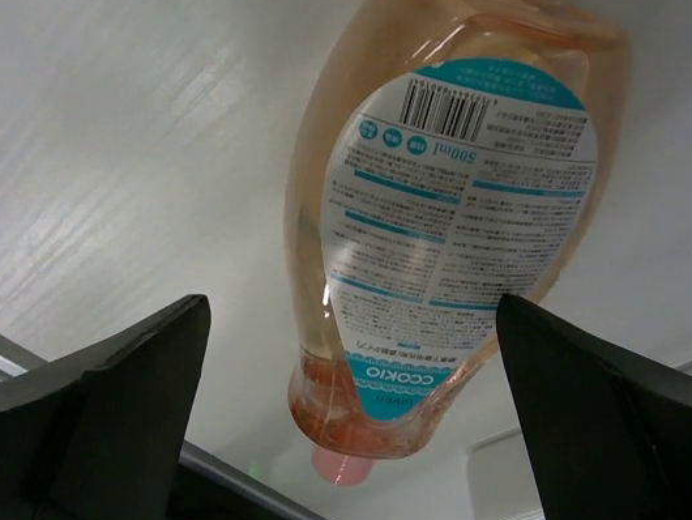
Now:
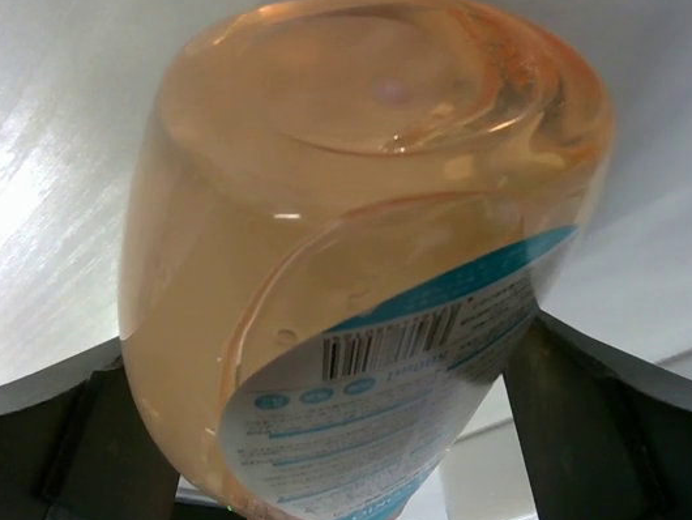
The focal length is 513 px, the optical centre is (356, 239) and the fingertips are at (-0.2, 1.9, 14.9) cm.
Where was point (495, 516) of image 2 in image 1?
[512, 510]
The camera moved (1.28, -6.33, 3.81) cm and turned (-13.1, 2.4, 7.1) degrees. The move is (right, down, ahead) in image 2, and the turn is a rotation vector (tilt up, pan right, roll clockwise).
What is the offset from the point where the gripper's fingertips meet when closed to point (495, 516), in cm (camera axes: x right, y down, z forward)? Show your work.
Match in image 1: (512, 510)
Lens distortion: small
Corrected for the turn = (512, 510) rotated by (13.1, -2.4, -7.1) degrees = (499, 355)
Shift in y = 355 - 516 = -161 px
Pixels from centre = 355 - 239 = 116 px
Depth = (focal length * move down - pixels from centre * move ahead) / shift = (513 * (-6.33) - 116 * 3.81) / (-161) = (-3247.29 - 441.96) / (-161) = -3689.25 / (-161) = 22.9 cm
Right of the camera ~ 6.3 cm
Down from the camera ~ 12.5 cm
Offset = (right, down, depth) - fingertips = (6.3, 12.5, 22.9) - (-0.2, 1.9, 14.9) = (6.5, 10.6, 8.0) cm
Between the fingers? no
